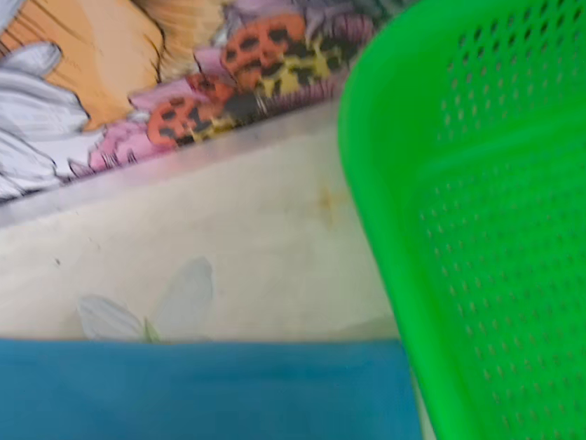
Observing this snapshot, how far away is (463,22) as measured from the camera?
0.847 feet

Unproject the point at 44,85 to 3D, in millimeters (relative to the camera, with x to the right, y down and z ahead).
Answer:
(-161, -82, 290)

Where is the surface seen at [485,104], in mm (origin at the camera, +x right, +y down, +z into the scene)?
(100, -56, 307)

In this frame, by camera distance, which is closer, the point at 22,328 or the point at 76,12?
the point at 76,12

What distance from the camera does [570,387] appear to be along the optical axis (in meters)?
0.273

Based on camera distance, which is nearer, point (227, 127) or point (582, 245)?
point (582, 245)

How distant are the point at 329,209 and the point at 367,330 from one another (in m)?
0.079

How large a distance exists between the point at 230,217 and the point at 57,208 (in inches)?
5.78

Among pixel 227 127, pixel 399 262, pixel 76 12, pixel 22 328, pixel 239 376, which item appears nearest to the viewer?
pixel 399 262

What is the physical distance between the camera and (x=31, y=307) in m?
0.321

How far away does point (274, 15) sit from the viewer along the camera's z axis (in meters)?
0.301

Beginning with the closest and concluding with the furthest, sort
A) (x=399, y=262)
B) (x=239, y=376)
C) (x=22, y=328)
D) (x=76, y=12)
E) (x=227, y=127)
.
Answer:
(x=399, y=262)
(x=76, y=12)
(x=239, y=376)
(x=22, y=328)
(x=227, y=127)

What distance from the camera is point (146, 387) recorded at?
290 millimetres

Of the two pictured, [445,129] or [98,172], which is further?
[98,172]

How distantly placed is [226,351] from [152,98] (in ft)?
0.560

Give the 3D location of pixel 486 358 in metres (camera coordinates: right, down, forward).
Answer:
(0.101, 0.072, 0.281)

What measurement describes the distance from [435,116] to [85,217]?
24.5 cm

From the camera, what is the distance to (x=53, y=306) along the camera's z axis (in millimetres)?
320

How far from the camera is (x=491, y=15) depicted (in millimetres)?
262

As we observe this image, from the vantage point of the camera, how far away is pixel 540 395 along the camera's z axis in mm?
272

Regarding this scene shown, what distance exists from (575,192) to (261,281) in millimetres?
181

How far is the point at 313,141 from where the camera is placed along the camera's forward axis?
35.0cm

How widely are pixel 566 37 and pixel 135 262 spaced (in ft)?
0.885
